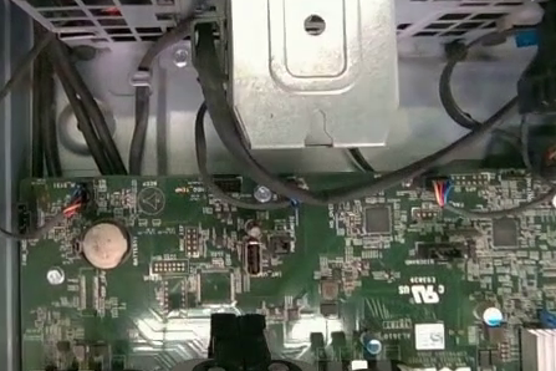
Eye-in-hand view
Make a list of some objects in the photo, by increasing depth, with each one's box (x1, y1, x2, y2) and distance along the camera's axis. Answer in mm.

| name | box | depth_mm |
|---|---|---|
| black cable | [195, 34, 517, 205] | 155 |
| black cable | [439, 27, 535, 129] | 215 |
| black cable | [194, 103, 291, 210] | 223 |
| black cable | [348, 148, 376, 173] | 228 |
| black cable | [50, 40, 121, 176] | 230 |
| black cable | [30, 54, 47, 178] | 236 |
| black cable | [128, 17, 194, 176] | 237 |
| silver metal bracket | [131, 71, 152, 88] | 237 |

